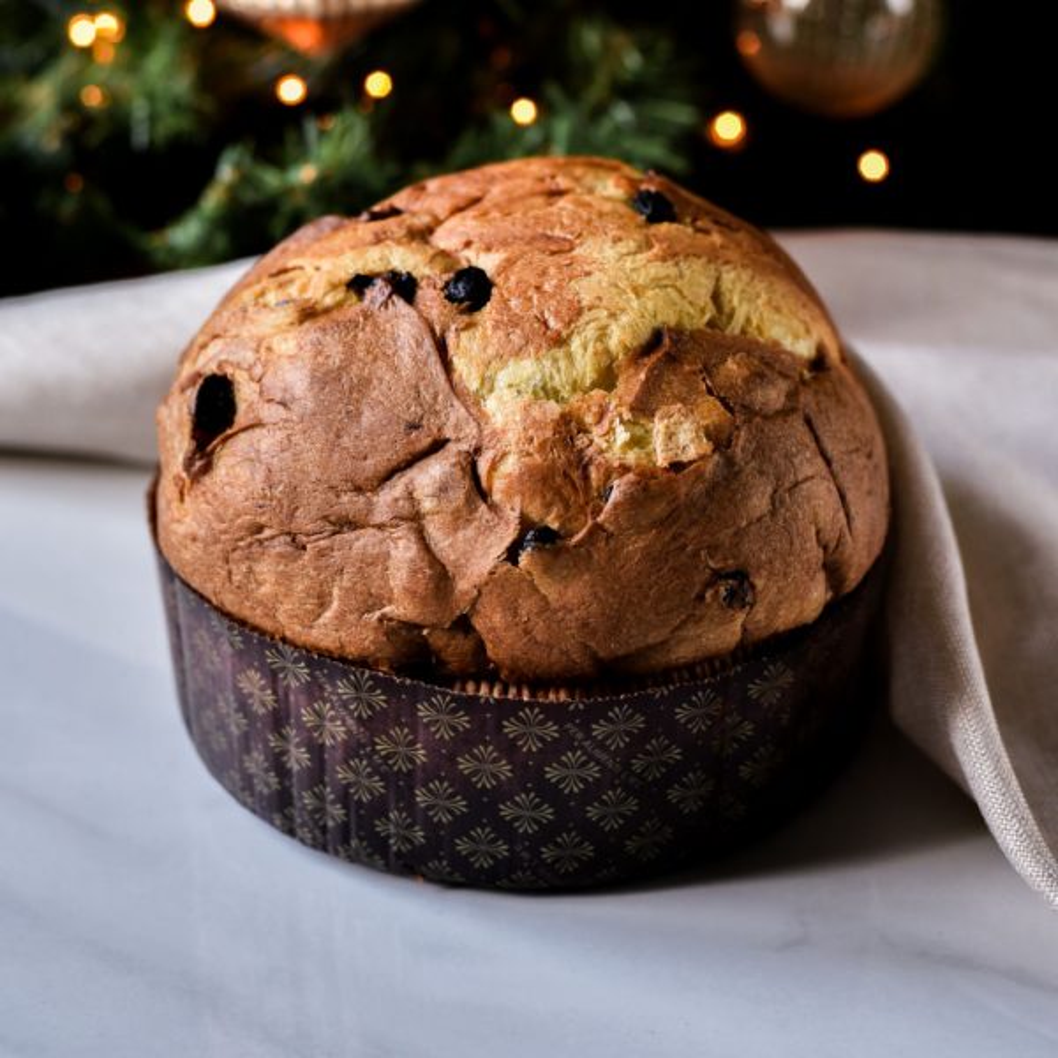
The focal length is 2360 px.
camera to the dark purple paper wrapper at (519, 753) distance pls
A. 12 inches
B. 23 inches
B

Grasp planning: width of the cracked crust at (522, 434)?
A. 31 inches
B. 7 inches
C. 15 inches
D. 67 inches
B

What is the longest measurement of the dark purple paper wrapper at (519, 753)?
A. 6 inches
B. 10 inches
A

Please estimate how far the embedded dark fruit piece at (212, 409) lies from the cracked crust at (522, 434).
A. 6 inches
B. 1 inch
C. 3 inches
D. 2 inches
C

